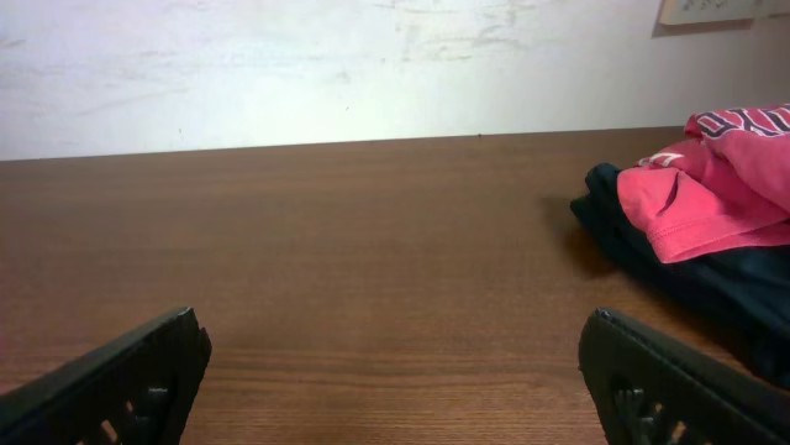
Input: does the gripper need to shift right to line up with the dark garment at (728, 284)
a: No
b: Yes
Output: b
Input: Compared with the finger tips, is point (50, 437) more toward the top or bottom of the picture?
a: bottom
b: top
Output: a
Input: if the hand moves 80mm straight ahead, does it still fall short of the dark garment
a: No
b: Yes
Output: b
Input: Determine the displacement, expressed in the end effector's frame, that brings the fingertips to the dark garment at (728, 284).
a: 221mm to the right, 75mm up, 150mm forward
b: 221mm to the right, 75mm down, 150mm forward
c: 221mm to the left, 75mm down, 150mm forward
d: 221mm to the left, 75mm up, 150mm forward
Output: b
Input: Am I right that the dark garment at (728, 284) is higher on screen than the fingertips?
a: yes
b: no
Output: a
